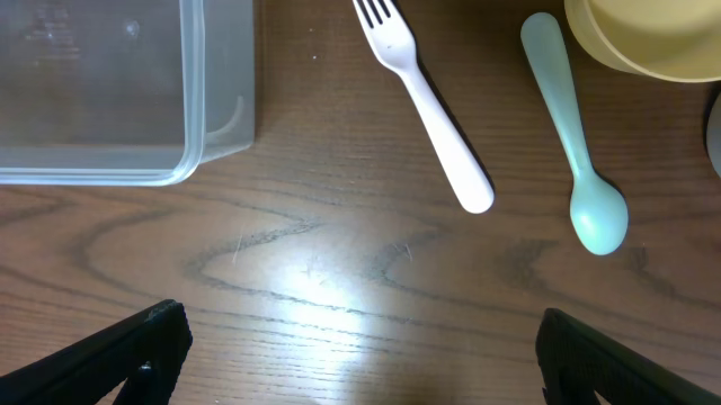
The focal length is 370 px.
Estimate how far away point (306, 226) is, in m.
0.26
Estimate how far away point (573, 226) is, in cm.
24.3
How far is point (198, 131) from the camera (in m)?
0.15
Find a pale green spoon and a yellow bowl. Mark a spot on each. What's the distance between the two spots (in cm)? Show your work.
Pale green spoon: at (599, 209), depth ≈ 23.1 cm
Yellow bowl: at (651, 38), depth ≈ 21.4 cm
Difference in the image plane ≈ 10.3 cm
Depth difference = 23.1 - 21.4 = 1.7 cm
Straight-line distance = √(difference in the image plane² + depth difference²) = √(10.3² + 1.7²) = 10.4 cm
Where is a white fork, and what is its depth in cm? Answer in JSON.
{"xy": [386, 29], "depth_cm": 22.7}
